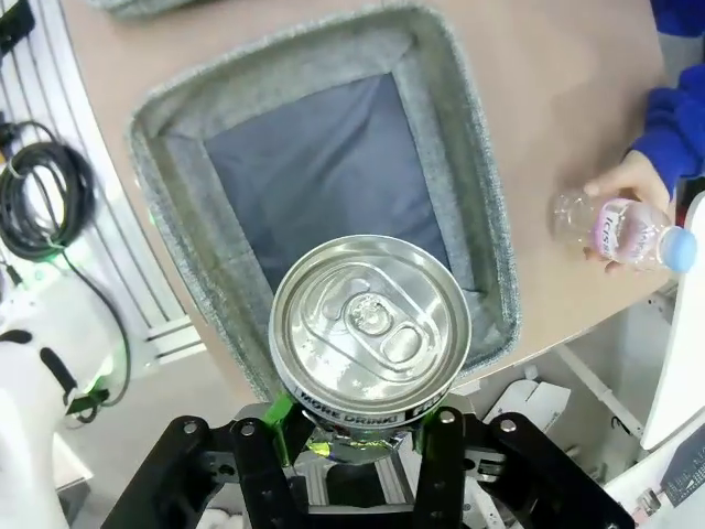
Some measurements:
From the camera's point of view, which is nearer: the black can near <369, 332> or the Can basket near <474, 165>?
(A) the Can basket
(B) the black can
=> B
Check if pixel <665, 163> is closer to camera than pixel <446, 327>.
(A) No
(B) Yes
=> A
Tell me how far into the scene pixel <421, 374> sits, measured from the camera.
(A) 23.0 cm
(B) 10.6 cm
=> B
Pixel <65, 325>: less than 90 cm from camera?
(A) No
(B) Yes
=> B
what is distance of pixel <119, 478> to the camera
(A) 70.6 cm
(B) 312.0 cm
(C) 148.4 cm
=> C
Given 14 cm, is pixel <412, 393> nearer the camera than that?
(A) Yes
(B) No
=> A
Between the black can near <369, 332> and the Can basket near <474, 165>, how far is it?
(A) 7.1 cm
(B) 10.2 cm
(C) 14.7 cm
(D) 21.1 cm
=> D
